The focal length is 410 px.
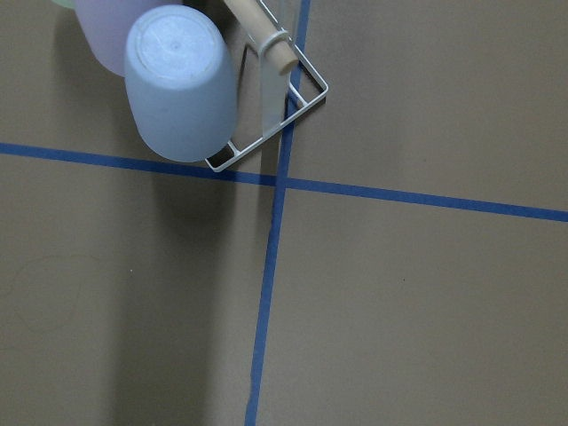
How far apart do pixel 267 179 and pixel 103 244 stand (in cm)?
16.2

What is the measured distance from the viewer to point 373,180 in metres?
0.39

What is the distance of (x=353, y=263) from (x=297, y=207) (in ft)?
0.24

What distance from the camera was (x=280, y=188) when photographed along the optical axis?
38.4 cm

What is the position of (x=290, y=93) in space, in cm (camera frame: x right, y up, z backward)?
(0.6, 11.1, -38.7)

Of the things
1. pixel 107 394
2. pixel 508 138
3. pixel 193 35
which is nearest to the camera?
pixel 193 35

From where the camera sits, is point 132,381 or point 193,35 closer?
point 193,35

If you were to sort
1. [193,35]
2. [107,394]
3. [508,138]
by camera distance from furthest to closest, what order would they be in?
[508,138]
[107,394]
[193,35]

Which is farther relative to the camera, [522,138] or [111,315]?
[522,138]

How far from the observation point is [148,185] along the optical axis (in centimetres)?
38.0

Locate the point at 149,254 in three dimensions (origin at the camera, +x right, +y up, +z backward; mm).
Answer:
(-124, -39, -376)

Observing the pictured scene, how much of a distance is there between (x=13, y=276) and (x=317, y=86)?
32.9 cm

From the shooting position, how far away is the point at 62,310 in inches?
14.54

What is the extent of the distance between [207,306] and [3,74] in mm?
289

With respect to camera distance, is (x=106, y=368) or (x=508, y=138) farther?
(x=508, y=138)

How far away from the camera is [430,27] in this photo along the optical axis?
0.40 m

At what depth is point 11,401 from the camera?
363 mm

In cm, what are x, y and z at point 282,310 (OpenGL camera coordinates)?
(-0.1, -9.1, -37.6)

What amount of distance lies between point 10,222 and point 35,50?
163 millimetres

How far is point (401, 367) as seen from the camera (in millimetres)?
377

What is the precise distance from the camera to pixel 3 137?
0.38 meters

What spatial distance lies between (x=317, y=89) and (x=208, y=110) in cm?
16.8

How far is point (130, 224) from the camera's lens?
1.236 ft
